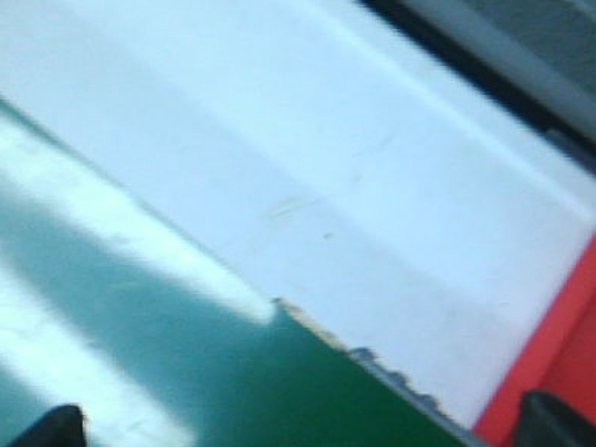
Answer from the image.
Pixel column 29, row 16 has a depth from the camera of 0.36 m.
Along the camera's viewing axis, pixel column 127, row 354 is 0.26 m out.
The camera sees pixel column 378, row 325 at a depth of 0.34 m.
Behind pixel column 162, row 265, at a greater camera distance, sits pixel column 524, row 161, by 0.11 m.
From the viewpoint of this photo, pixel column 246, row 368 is 0.26 m away.
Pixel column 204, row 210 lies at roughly 0.34 m from the camera.
